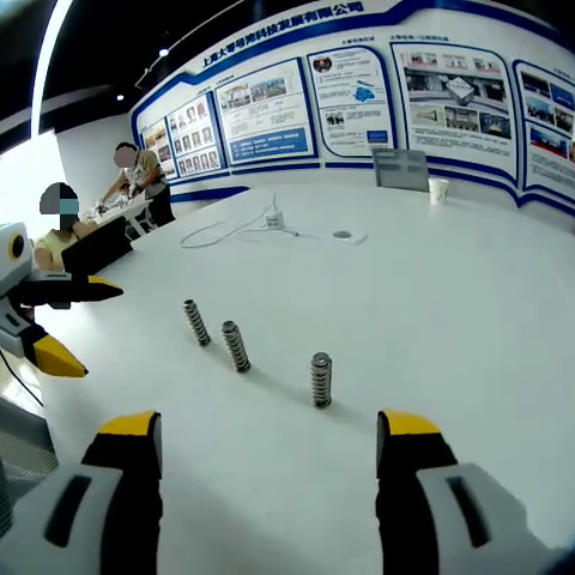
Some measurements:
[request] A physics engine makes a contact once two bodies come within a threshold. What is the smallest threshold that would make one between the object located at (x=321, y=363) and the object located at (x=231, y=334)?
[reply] around 7.6 cm
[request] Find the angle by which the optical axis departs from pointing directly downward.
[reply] around 59 deg
